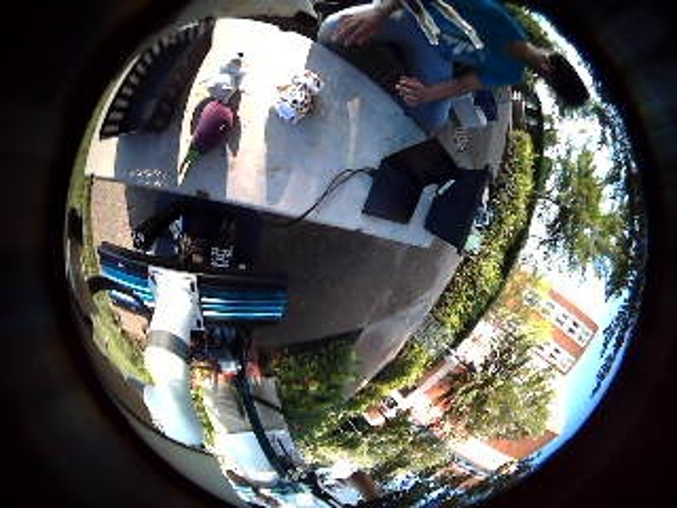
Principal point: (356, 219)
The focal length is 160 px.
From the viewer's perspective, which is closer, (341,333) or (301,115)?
(301,115)

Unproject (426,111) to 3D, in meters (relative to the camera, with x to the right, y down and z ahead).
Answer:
(0.323, -0.545, 0.549)

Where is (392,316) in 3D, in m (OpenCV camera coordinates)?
(0.685, 1.433, 2.564)

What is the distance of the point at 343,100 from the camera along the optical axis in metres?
0.44

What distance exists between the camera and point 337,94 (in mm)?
416

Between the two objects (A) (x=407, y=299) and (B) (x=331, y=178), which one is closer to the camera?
(B) (x=331, y=178)

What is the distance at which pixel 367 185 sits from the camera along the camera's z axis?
2.080ft

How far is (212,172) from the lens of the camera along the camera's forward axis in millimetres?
331

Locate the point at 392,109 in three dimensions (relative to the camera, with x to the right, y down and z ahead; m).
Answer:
(0.163, -0.522, 0.542)

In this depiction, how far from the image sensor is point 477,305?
3.28 m

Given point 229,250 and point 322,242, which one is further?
point 322,242

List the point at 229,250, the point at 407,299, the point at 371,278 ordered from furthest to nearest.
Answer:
the point at 407,299 > the point at 371,278 > the point at 229,250

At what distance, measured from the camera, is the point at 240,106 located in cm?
29.3

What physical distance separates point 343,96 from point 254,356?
2.29 meters

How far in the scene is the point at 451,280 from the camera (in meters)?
3.82

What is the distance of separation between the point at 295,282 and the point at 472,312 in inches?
178.43

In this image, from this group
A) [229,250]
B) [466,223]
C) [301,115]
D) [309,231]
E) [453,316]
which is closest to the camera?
[229,250]

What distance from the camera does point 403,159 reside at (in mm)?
581

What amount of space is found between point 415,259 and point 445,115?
188.7 cm

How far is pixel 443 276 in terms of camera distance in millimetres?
3271

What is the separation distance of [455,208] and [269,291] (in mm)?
939

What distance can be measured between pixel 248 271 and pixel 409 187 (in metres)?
0.76

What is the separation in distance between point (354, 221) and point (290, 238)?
1.944ft
